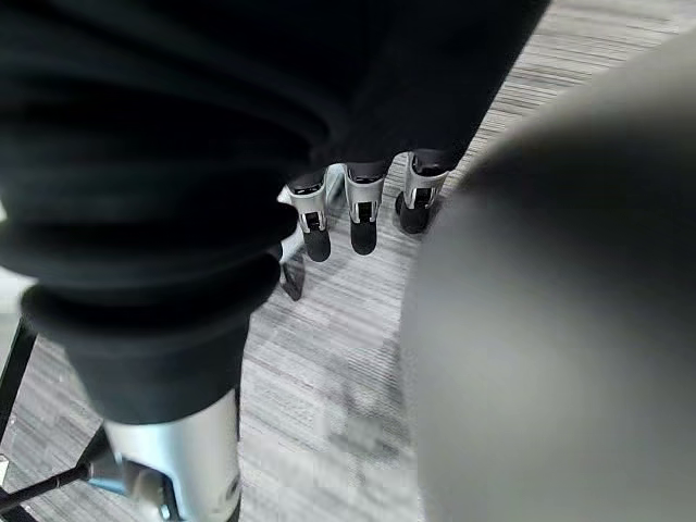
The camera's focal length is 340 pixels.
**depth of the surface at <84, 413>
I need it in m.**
0.765m

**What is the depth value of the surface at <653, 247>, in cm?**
11.4cm

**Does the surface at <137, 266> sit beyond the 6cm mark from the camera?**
no

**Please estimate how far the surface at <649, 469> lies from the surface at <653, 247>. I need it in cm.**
7.0cm

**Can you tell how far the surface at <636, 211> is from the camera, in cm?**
12.3cm

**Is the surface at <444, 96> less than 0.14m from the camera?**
yes

